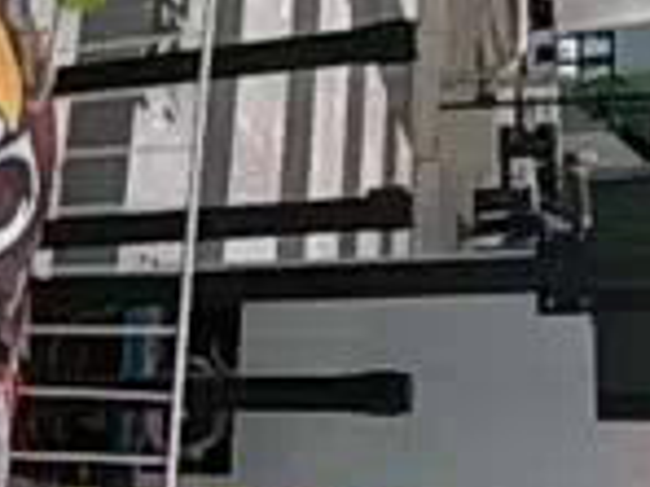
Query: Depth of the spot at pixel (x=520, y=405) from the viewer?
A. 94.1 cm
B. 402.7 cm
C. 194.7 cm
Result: C
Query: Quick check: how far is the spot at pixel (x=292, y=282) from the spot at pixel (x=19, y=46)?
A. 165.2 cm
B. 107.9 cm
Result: B
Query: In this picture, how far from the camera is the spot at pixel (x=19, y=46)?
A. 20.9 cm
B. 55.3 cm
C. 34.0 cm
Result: C
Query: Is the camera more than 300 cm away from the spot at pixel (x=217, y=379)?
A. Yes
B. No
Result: B
